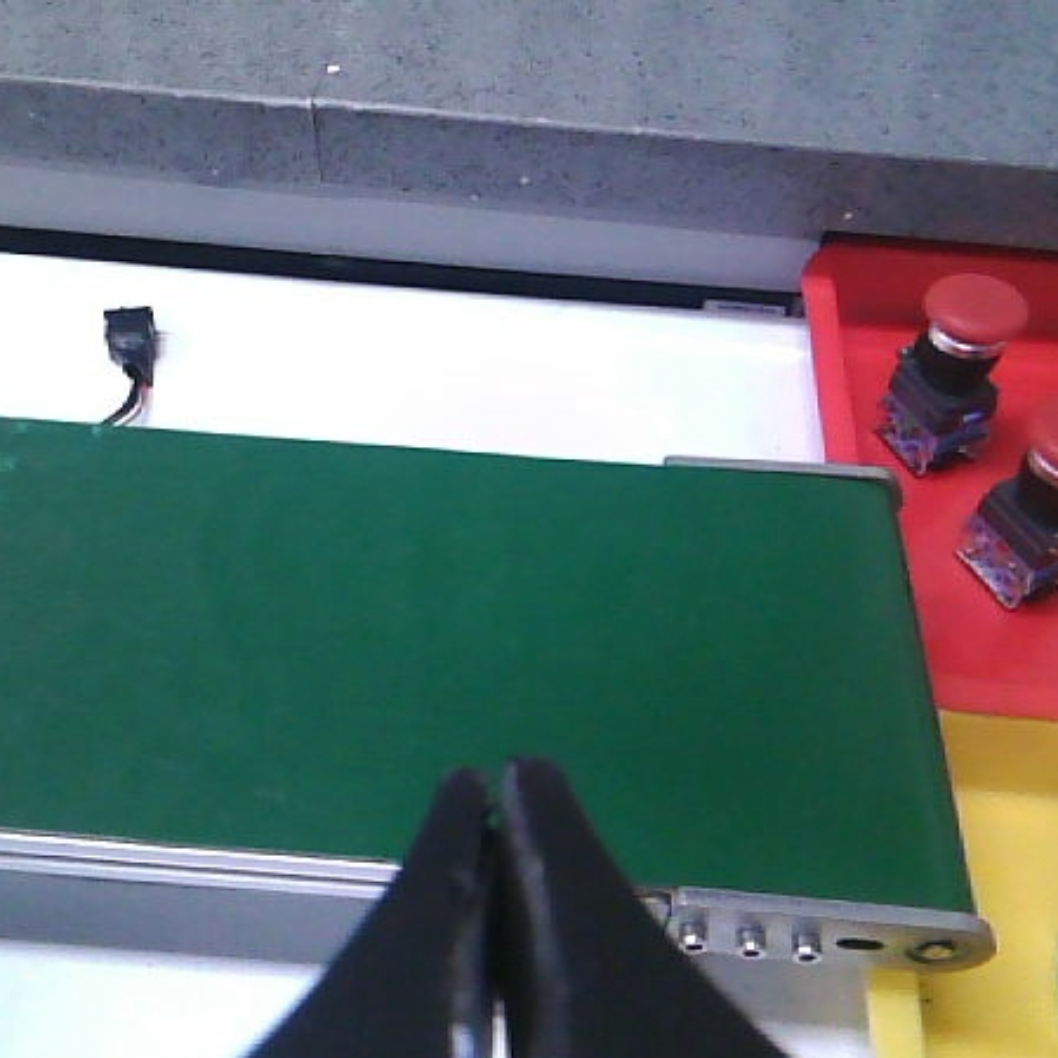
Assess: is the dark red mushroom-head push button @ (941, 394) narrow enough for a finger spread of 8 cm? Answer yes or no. Yes.
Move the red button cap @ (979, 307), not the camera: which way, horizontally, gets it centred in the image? left
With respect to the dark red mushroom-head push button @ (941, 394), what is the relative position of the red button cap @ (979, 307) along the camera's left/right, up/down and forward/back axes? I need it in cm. 0.5 right, 2.9 up, 2.3 back
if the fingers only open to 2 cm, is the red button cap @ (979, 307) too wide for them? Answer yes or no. Yes.
